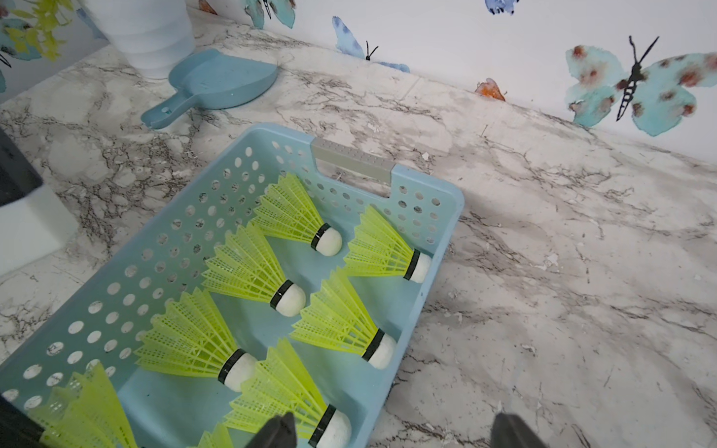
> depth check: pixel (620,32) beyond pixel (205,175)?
Yes.
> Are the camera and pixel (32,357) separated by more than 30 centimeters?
No.
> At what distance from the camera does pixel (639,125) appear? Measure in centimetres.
38.4 centimeters.
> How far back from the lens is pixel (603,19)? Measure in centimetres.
34.7 centimeters.
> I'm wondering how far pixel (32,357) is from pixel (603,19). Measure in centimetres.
55.1 centimeters.
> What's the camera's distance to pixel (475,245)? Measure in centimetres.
32.3 centimeters.
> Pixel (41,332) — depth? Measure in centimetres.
21.0 centimeters.
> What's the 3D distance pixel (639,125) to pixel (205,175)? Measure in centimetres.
48.1 centimeters.
